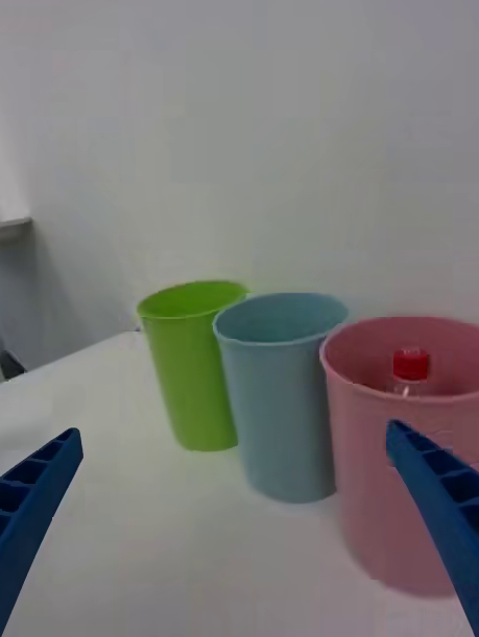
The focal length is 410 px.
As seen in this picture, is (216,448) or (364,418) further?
(216,448)

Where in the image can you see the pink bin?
[402, 484]

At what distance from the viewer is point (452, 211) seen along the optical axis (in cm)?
43.6

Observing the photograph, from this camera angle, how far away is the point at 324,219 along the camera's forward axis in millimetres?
541

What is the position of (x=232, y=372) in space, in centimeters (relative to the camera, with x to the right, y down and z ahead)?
(-0.9, 6.3, 47.4)

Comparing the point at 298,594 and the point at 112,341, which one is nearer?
the point at 298,594

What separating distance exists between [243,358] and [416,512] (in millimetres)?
216

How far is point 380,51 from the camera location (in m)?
0.453

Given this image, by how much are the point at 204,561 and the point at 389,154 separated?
507 mm

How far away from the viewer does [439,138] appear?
43.4cm

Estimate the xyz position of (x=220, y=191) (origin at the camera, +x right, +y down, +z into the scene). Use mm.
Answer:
(-31, -207, 667)

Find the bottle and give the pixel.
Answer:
(409, 366)

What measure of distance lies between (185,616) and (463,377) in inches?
14.19

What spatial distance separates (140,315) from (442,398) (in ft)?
1.323

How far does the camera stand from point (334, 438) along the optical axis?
0.392 meters

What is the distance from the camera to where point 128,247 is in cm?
94.3

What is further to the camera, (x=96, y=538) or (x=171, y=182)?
(x=171, y=182)

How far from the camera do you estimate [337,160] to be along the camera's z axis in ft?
1.680

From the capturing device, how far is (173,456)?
0.635 m
